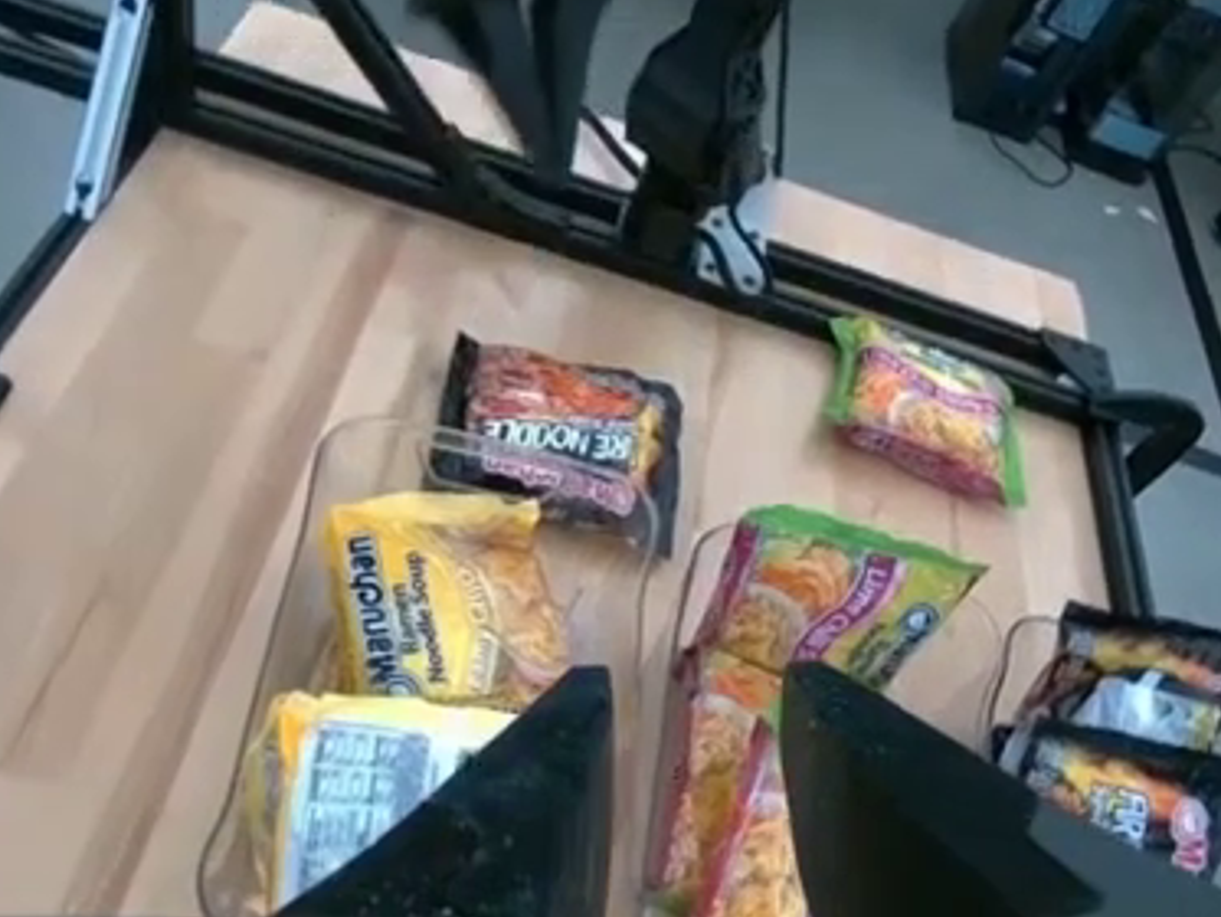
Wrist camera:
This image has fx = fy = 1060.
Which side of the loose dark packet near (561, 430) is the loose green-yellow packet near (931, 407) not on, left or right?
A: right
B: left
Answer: B
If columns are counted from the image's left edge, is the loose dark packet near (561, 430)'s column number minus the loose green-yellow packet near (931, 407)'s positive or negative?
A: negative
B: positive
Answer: A
